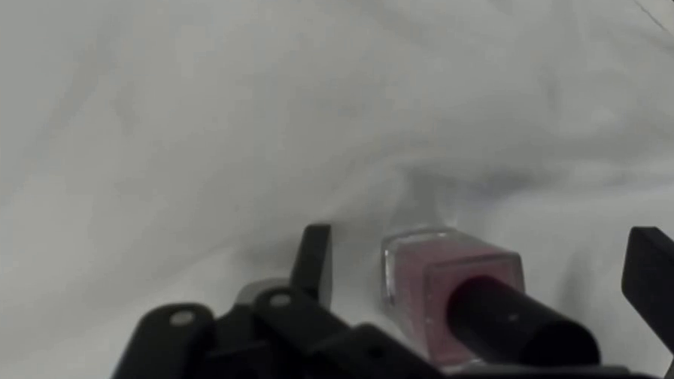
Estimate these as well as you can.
### What distance separates the point at [539, 199] from the camera (metres)?
Around 0.18 meters

### How far apart, point to point, are the point at [122, 89] and the point at [10, 220] (metres)?
Around 0.05 meters

### In this picture, how far from the camera is the point at [46, 98] (metres)?
Around 0.16 meters

### Is the point at [10, 220] at less than 0.08 meters from the camera? Answer yes or no.
No

### Tell me how far into the scene the point at [212, 40] sits, measured from the camera. Report lengths in metres.
Around 0.17 meters

### How far is it from the point at [625, 145] over to the point at [212, 40] (metres)?
Around 0.14 meters

